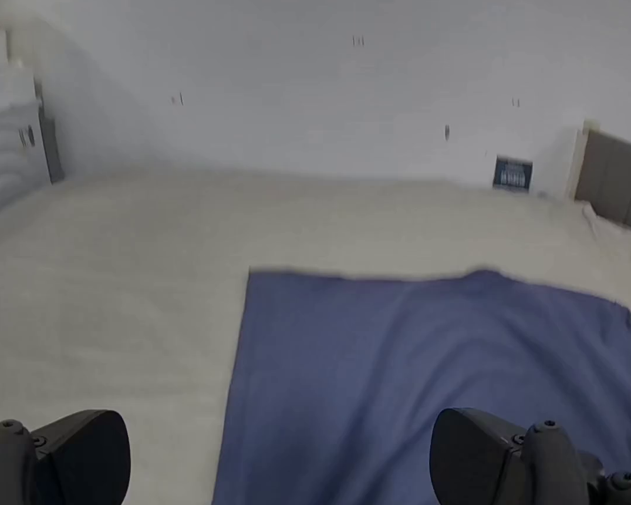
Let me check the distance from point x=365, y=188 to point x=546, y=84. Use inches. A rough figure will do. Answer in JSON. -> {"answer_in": 34}
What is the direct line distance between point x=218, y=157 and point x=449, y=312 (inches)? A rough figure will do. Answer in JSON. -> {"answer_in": 39}
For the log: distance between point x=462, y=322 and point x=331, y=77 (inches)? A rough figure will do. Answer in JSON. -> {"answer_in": 36}
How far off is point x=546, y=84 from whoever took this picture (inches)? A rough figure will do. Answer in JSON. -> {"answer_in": 39}
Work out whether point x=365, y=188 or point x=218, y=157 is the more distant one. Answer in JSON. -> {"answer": "point x=218, y=157"}
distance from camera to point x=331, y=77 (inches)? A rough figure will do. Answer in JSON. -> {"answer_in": 41}
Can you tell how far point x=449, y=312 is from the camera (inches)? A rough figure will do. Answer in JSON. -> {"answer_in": 18}
